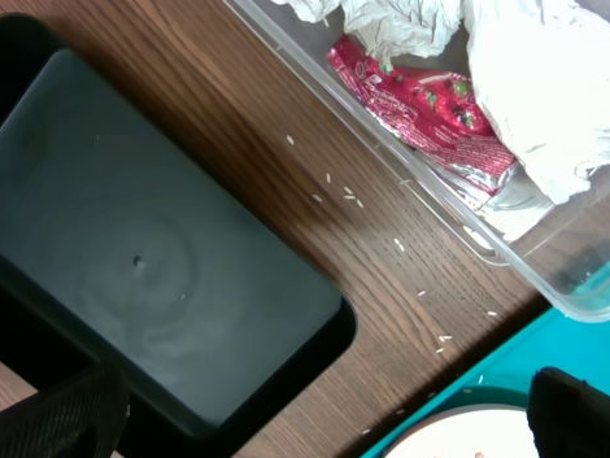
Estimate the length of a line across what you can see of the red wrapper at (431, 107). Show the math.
True size ~ 12.1 cm
Edge pixels: (337, 43), (515, 164)
Size in the image = sqrt((515 - 337)**2 + (164 - 43)**2) = 215 px
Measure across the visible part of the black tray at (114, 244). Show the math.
True size ~ 18.7 cm
Edge pixels: (6, 364), (191, 160)
Size in the image = sqrt((191 - 6)**2 + (364 - 160)**2) = 275 px
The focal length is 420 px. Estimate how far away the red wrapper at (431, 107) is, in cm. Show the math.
Distance = focal length * true size / size in the image = 420 * 12.1 / 215 = 23.6 cm
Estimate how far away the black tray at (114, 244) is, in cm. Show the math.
Distance = focal length * true size / size in the image = 420 * 18.7 / 275 = 28.6 cm
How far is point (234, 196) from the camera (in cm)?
28.2
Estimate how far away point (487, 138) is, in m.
0.241
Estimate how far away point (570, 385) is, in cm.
8.2
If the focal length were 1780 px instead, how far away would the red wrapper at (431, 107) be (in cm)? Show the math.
Distance = focal length * true size / size in the image = 1780 * 12.1 / 215 = 100.2 cm
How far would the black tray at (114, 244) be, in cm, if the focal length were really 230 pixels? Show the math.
Distance = focal length * true size / size in the image = 230 * 18.7 / 275 = 15.6 cm
